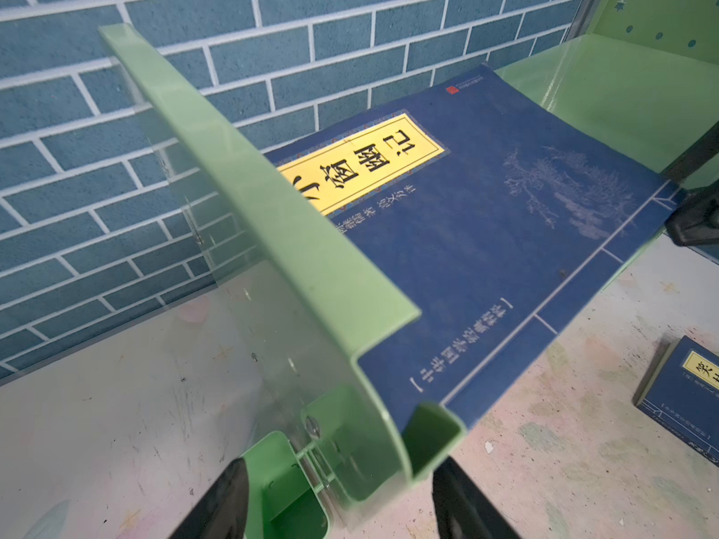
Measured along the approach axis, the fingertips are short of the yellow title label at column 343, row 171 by 9.0 centimetres.
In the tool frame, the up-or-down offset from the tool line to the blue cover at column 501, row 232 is 5.3 centimetres up.
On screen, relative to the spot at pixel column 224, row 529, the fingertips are higher.
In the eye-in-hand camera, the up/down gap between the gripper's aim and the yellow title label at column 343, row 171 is 7.2 centimetres up.
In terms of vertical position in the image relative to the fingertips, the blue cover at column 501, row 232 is further up.
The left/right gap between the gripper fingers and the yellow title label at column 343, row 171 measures 0.4 centimetres right.
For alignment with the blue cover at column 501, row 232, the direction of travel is right.
